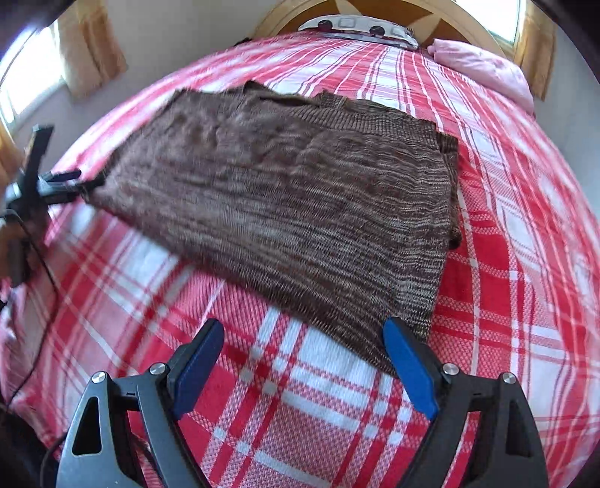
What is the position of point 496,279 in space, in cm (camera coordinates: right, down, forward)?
(13.9, 1.5, 12.2)

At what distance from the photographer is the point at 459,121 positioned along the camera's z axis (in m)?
0.265

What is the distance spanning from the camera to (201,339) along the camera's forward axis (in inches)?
3.49

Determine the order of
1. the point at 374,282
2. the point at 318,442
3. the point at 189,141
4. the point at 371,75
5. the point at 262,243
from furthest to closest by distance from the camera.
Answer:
the point at 371,75 > the point at 189,141 > the point at 262,243 > the point at 374,282 > the point at 318,442

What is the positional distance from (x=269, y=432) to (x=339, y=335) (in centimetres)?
6.4

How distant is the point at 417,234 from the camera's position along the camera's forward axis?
13.5cm

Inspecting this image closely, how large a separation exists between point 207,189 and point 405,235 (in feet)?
0.531

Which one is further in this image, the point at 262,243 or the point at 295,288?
the point at 262,243

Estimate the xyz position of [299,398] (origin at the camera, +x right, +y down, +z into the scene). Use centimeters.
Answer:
(-0.1, 7.1, 10.1)

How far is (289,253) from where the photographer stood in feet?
0.459

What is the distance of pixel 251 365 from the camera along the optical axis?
112 mm

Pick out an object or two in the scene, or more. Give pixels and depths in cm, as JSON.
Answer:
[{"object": "sweater", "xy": [300, 195], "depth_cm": 16.6}]

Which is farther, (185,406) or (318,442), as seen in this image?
(318,442)

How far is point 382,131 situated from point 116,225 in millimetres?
289

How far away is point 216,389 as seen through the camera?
0.105 m

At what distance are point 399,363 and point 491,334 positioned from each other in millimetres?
78

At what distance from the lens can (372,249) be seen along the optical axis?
13.5cm

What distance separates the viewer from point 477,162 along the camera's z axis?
0.209 m
